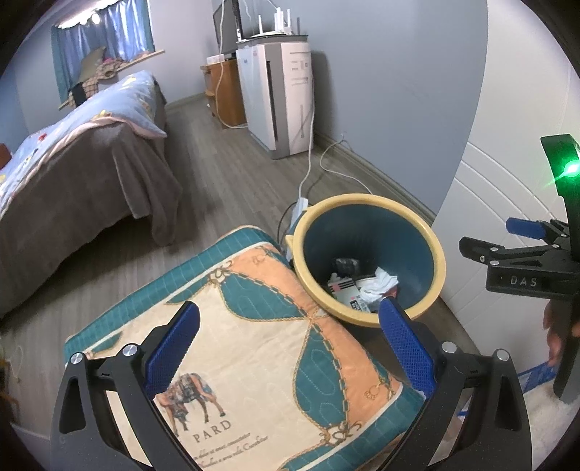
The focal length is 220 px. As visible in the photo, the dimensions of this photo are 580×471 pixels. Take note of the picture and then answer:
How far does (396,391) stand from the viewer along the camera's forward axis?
213mm

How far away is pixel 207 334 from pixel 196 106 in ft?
8.584

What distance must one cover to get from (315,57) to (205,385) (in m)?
1.182

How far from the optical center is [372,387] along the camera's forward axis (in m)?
0.222

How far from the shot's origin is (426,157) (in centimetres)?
56.9

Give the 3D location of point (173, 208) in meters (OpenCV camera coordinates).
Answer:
(-0.451, -0.120, 0.775)

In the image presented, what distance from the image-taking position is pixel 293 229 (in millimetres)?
369

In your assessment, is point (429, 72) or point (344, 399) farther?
point (429, 72)

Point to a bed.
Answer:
(83, 174)

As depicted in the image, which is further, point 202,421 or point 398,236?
point 398,236

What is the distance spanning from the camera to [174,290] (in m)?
0.329

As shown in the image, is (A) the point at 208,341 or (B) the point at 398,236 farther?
(B) the point at 398,236

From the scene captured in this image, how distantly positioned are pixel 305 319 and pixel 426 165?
0.610 meters

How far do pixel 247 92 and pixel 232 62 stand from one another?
0.423 m

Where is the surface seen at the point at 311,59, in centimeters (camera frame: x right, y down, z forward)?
(9.0, -77.2, 72.7)

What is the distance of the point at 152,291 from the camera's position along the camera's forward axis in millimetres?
323

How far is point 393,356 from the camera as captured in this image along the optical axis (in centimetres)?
44.5

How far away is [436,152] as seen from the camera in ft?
1.725
